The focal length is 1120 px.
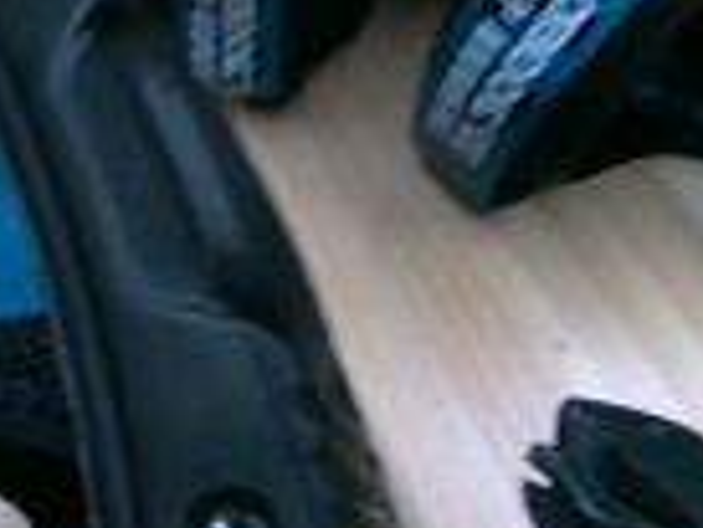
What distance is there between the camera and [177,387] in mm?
110

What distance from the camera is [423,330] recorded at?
193 mm

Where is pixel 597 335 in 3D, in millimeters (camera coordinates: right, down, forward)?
(40, 13, 195)

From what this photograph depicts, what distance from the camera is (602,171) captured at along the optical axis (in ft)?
0.707

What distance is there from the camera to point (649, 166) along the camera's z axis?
21.7 cm

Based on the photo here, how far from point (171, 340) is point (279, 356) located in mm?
13

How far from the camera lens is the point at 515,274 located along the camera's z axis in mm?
201

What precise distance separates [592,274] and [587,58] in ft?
0.154

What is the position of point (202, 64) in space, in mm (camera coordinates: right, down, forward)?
(-27, -35, 198)

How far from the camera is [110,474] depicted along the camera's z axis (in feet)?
0.347

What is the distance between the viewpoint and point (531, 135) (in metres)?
0.178

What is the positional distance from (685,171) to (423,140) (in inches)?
2.11

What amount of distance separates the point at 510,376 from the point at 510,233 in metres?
0.029

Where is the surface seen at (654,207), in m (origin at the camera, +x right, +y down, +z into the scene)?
(0.052, -0.009, 0.212)

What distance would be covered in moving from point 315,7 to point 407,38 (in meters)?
0.041

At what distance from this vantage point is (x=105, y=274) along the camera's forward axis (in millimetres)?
116

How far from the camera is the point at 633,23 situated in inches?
6.55
